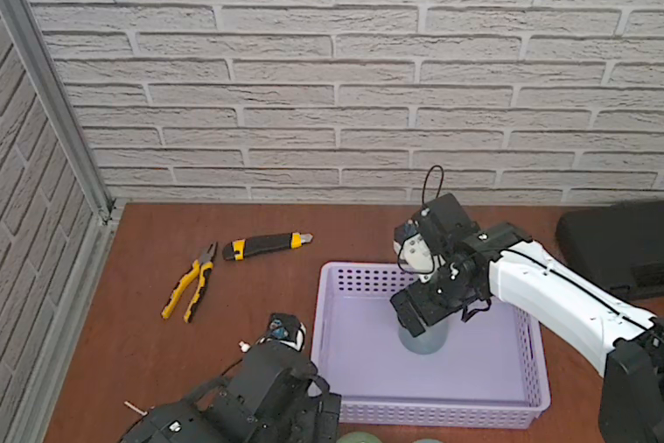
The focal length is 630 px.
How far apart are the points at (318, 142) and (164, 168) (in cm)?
30.3
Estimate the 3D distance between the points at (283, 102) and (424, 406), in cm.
56.9
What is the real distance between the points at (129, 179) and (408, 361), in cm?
64.9
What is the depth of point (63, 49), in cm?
101.2
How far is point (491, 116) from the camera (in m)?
1.12
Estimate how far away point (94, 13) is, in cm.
96.9
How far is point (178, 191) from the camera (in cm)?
125.2
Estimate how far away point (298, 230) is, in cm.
118.0
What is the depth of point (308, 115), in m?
1.11
